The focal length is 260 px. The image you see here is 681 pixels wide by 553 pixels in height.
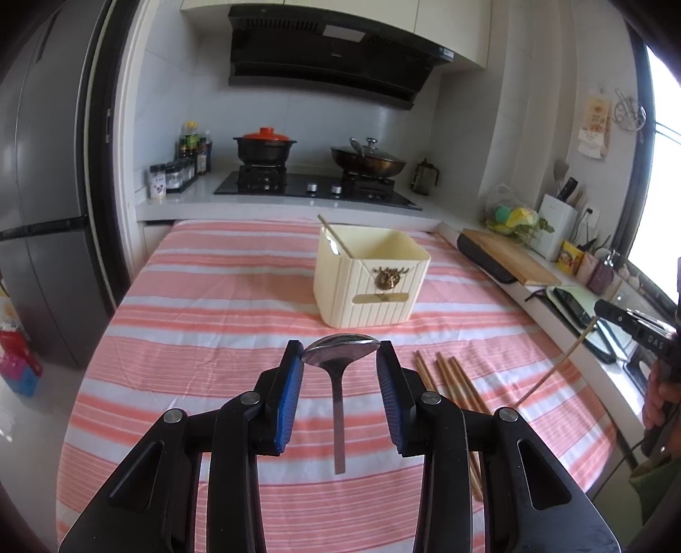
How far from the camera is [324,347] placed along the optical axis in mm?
123

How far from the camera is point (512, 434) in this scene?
54 mm

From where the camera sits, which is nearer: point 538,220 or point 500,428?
point 500,428

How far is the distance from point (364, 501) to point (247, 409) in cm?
22.1

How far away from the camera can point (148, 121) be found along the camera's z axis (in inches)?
21.97

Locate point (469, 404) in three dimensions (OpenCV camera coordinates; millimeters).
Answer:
(185, 173, 307)

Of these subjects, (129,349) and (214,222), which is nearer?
(129,349)

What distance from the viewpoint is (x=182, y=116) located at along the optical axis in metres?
0.837

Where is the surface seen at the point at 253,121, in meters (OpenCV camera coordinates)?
(-0.400, -0.754, 1.030)

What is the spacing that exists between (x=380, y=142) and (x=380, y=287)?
1.122 m

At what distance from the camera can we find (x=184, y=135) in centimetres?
85.7

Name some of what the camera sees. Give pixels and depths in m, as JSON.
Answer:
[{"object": "metal spoon", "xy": [341, 350], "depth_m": 0.124}, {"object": "stove", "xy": [314, 187], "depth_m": 0.860}, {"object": "pink striped cloth", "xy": [212, 306], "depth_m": 0.395}, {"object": "cream utensil box", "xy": [370, 281], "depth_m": 0.373}]

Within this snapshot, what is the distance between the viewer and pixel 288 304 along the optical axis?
43.7cm

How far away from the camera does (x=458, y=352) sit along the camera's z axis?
401mm

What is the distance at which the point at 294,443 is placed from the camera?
240mm

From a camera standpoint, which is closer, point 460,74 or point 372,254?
point 372,254

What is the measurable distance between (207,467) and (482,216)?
3.948 ft

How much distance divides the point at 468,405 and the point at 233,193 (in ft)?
2.719
